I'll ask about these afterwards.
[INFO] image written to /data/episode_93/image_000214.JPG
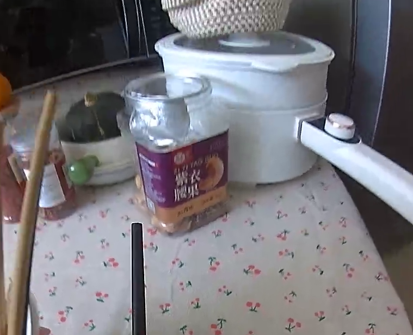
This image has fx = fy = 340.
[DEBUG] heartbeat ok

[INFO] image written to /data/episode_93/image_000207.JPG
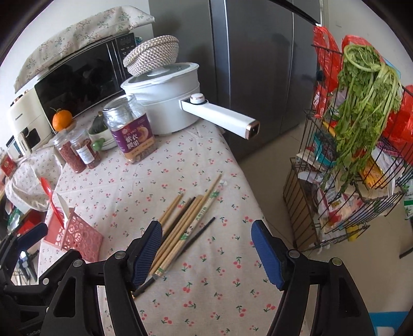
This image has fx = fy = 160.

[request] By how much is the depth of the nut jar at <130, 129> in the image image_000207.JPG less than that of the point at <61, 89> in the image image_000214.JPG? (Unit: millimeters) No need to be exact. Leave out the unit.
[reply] 275
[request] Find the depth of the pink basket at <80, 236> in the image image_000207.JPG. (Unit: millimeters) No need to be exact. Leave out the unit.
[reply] 194
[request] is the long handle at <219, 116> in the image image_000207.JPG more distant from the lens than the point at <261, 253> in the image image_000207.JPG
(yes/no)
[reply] yes
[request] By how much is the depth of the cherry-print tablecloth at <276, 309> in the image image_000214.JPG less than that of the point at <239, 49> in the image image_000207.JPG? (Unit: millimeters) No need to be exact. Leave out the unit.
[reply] 68
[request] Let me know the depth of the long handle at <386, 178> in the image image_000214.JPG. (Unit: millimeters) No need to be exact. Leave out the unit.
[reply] 304
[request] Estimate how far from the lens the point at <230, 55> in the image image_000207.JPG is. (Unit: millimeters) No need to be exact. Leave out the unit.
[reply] 360
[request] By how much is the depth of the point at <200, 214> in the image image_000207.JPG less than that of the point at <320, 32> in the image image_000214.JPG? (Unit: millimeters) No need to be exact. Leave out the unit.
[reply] 262
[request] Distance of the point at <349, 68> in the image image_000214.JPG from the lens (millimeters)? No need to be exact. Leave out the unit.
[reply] 507
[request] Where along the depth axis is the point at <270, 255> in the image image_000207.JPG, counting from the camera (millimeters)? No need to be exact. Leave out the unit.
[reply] 77
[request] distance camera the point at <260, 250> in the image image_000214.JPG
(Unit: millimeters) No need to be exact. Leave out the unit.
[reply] 354
